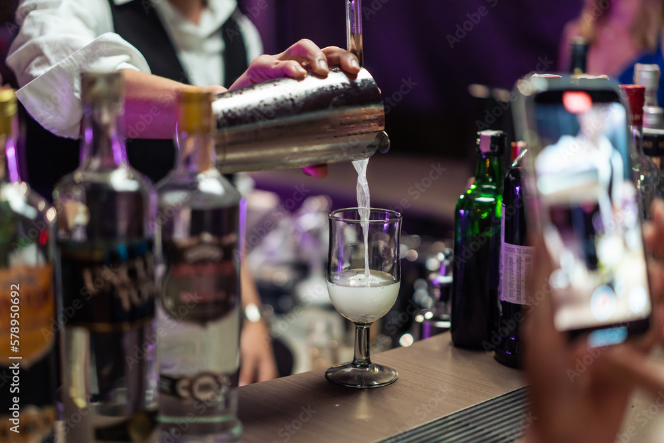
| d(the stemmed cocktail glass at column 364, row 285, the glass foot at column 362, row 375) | 88 mm |
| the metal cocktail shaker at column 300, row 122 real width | 77 mm |
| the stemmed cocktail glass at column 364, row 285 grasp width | 68 mm |
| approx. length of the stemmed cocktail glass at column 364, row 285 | 173 mm |
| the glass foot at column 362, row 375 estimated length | 71 mm |
